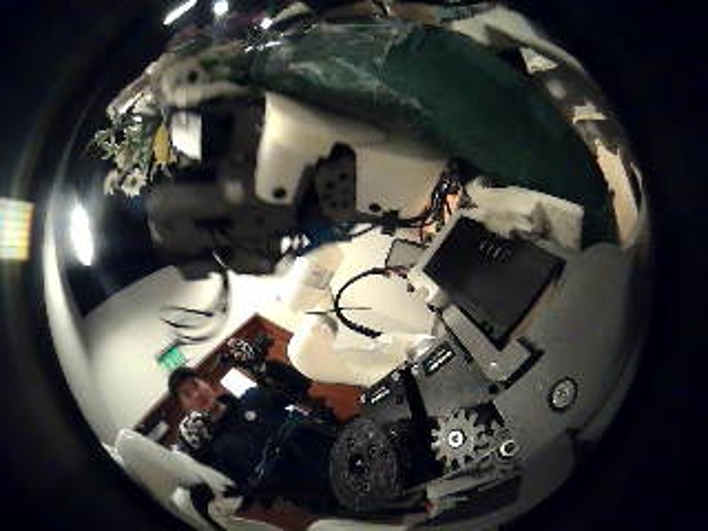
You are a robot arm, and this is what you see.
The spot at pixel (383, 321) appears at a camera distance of 2.05 m.
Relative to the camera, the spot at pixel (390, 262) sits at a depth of 2.04 m.
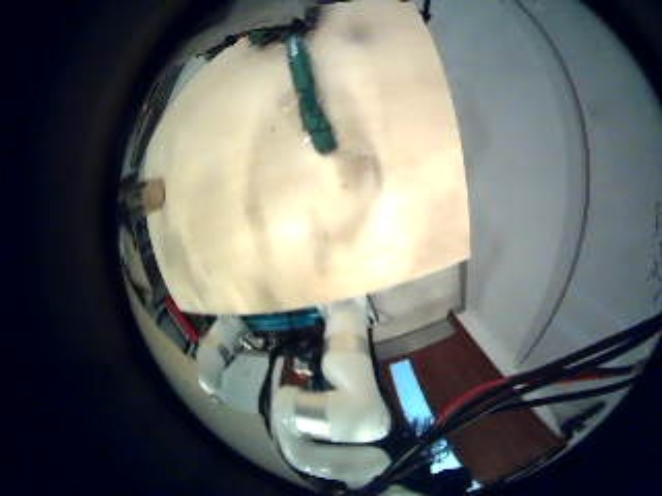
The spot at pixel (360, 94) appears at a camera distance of 0.24 m.
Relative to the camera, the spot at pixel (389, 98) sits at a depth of 0.25 m.
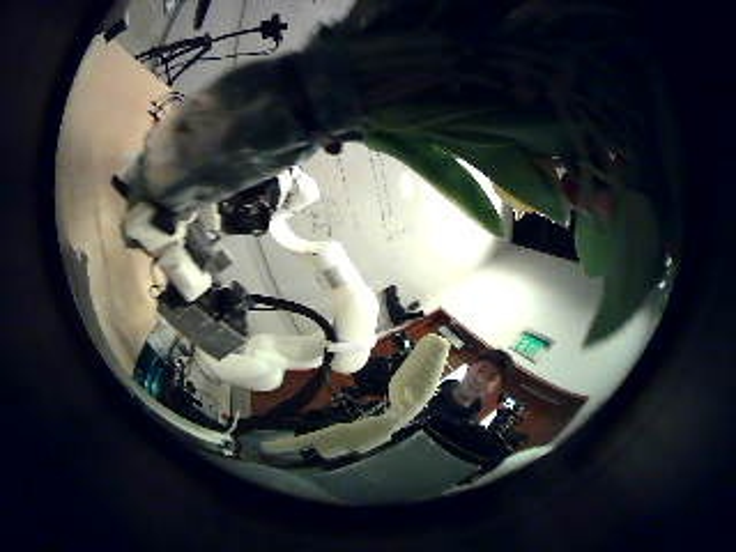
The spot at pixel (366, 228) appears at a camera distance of 1.15 m.
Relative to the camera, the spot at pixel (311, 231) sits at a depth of 1.04 m.
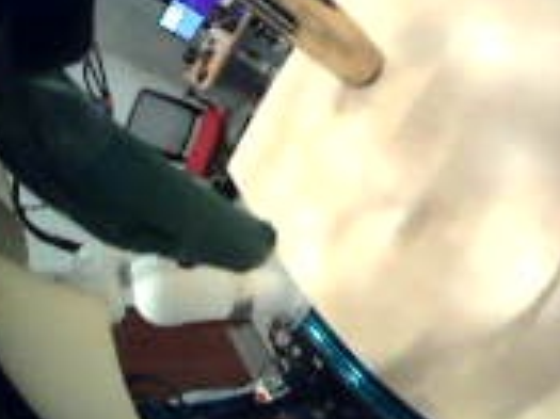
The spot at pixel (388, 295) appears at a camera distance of 0.34 m.
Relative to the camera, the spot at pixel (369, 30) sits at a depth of 0.40 m.
